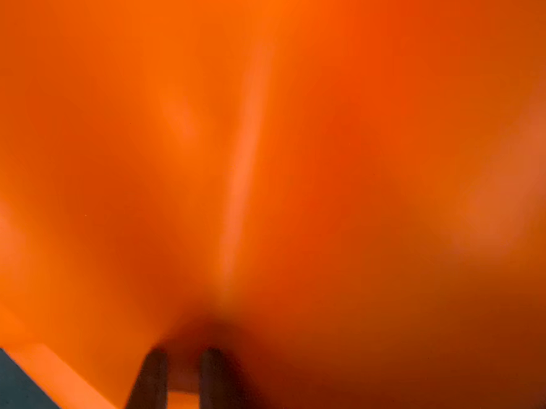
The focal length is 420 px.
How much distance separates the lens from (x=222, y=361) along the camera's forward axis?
9.5cm

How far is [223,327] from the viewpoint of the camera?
9.6 centimetres

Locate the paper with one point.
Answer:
(211,36)

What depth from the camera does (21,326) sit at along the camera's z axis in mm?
122

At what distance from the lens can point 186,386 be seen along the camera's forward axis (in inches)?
3.96
